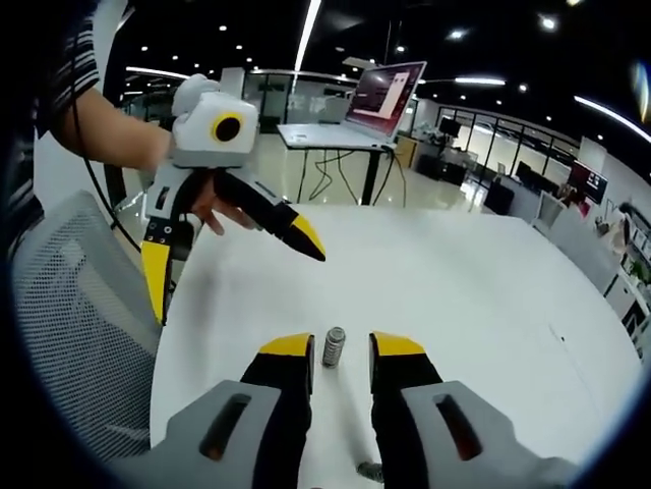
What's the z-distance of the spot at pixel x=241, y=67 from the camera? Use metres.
3.925 m
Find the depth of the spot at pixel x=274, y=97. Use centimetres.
465.4 cm
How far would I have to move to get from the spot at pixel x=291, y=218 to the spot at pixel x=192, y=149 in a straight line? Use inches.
4.5 in
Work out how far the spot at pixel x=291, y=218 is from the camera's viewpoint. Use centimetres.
20.6 cm
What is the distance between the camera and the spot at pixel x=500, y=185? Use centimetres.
353.9 cm
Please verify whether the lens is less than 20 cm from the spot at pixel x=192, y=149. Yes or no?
yes
